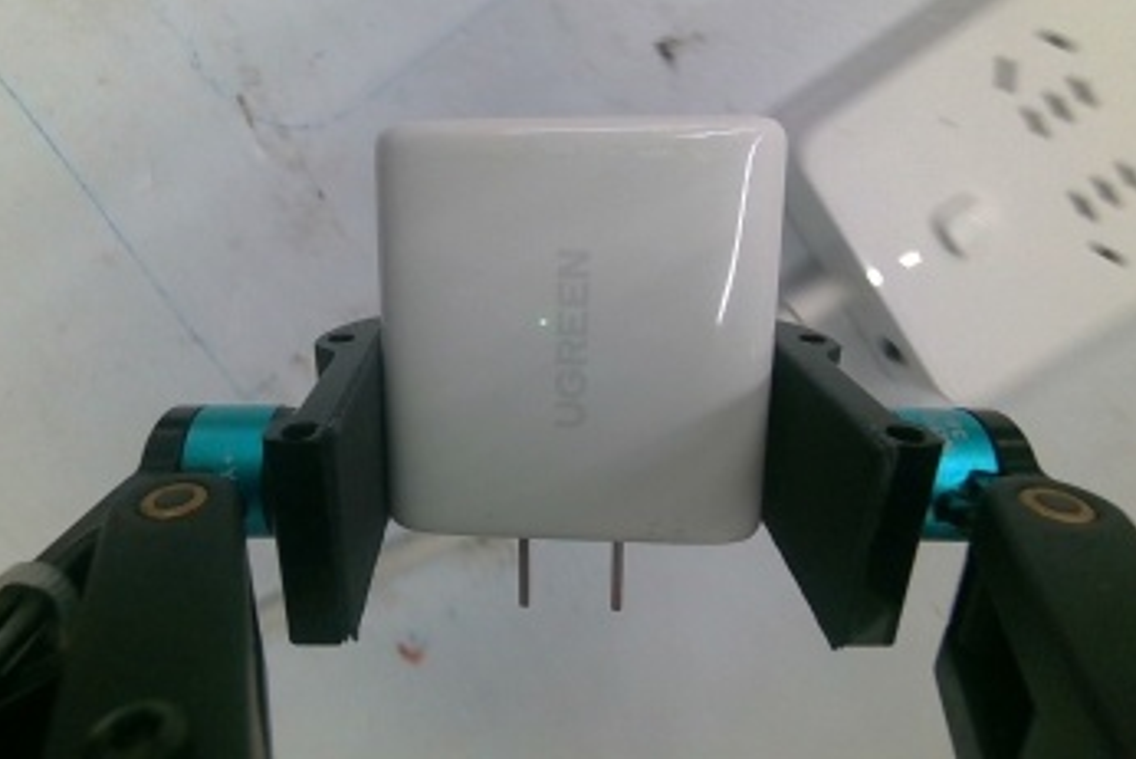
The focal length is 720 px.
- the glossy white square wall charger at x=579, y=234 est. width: 4.9 cm
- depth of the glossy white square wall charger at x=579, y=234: 8.6 cm
